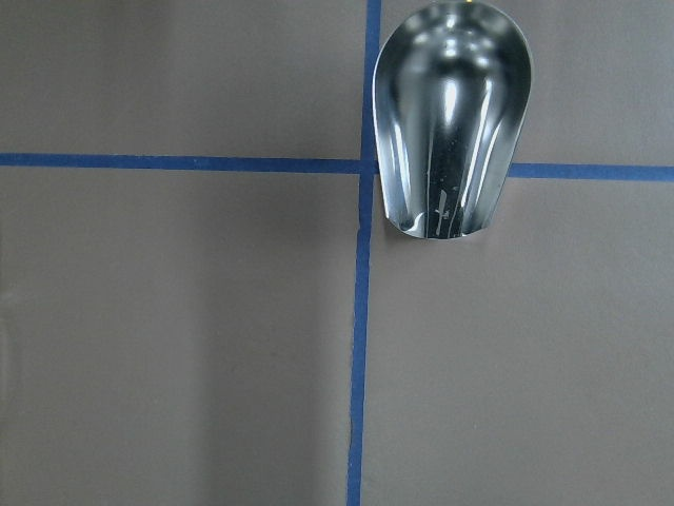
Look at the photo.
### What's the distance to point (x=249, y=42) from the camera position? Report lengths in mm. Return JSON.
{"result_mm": 354}

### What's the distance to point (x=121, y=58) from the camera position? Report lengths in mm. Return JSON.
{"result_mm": 363}

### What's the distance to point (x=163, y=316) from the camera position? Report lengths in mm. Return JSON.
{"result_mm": 367}

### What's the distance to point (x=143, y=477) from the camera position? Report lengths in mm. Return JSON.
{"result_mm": 372}

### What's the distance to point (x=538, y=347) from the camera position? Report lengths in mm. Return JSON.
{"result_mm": 342}

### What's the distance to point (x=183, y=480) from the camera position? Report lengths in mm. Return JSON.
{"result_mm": 370}

